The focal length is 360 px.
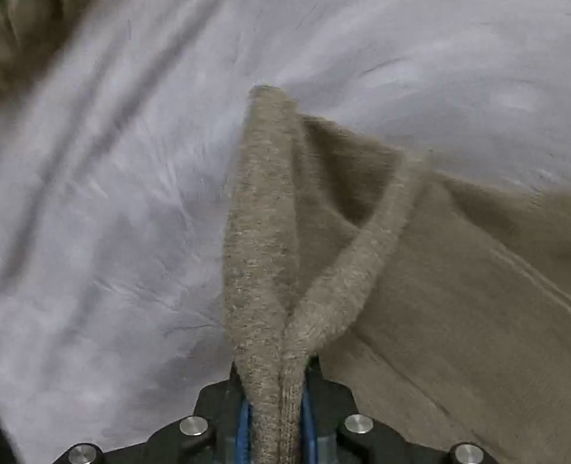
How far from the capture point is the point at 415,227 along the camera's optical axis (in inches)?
5.88

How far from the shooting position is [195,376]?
0.20 m

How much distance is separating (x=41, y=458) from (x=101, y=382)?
14.2cm

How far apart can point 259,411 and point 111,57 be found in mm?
288

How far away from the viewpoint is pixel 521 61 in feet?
0.49

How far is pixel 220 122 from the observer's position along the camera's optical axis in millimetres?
213

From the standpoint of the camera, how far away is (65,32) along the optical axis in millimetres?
310

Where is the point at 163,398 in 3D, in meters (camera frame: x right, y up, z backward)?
(-0.078, -0.105, -0.206)

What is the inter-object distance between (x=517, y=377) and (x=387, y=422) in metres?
0.06

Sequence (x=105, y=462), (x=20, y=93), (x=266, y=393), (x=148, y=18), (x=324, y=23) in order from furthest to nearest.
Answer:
(x=20, y=93)
(x=148, y=18)
(x=324, y=23)
(x=266, y=393)
(x=105, y=462)

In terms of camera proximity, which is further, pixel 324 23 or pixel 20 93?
pixel 20 93

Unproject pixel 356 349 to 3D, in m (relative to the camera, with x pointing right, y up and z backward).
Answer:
(0.031, -0.049, -0.147)

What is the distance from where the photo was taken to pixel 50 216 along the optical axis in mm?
266

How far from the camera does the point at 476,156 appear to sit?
15.8 centimetres

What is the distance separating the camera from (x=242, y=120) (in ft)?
0.68

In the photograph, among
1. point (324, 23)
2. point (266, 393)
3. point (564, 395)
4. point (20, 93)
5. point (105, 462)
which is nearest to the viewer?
point (105, 462)

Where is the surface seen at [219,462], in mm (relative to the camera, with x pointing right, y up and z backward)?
(-13, -47, -64)

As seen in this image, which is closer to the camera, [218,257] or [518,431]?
[518,431]

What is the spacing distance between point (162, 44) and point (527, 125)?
0.809 ft

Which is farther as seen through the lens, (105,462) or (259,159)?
(259,159)

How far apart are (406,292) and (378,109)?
0.315ft

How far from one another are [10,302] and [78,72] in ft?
0.76

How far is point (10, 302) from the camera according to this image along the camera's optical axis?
282mm
